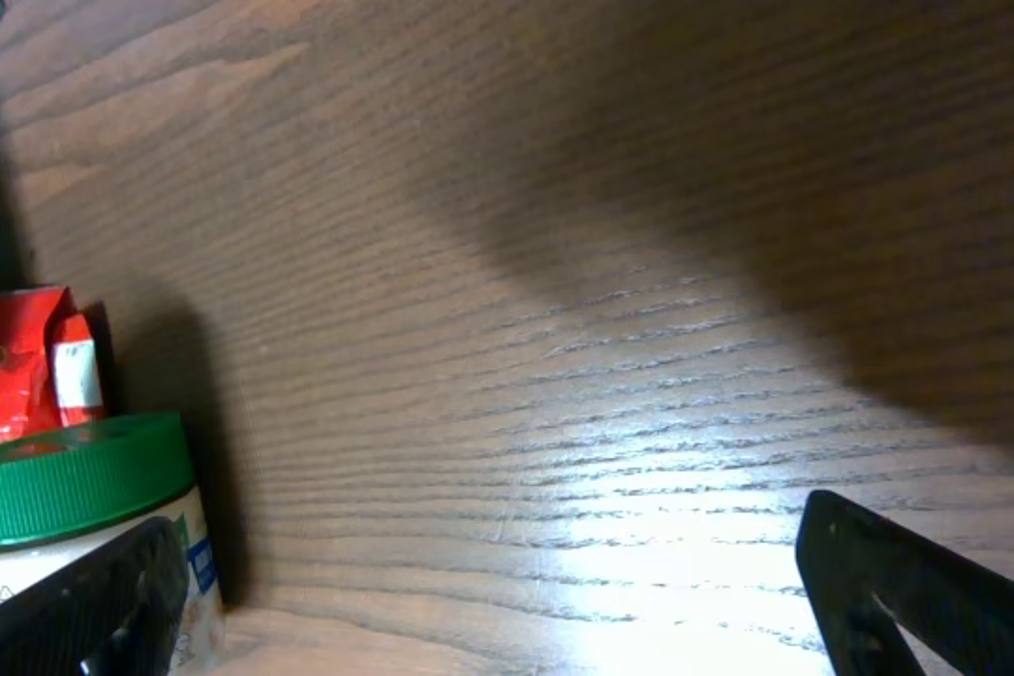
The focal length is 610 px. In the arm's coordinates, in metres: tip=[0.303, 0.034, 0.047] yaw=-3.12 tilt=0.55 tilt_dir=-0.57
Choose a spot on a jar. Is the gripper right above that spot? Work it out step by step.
Jar: at (53, 491)
Going straight down, the gripper lands at: (589, 449)
Offset right in the image ≈ -0.135 m
Offset up in the image ≈ -0.018 m
Image right, in the arm's axes = (cos(yaw), sin(yaw)) = (cos(-3.12), sin(-3.12)) = (-1.000, -0.022)
Image up, in the arm's axes = (-sin(yaw), cos(yaw)) = (0.022, -1.000)
Move = offset right × image right + offset up × image up = -0.135 × (-1.000, -0.022) + (-0.018) × (0.022, -1.000) = (0.135, 0.021) m
Target = tip + move = (0.303, 0.034) + (0.135, 0.021) = (0.438, 0.055) m
Distance to move = √(0.135² + 0.021²) = 0.137 m
Lined up (within 0.02 m)? 0.137 ≥ 0.02, so no
